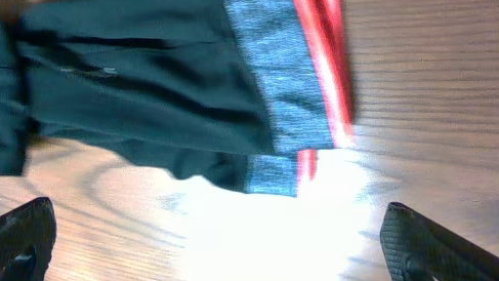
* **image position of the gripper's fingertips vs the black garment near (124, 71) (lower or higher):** lower
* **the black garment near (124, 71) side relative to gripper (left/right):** left
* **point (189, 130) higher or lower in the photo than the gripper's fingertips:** higher
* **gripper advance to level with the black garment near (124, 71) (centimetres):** 16.1
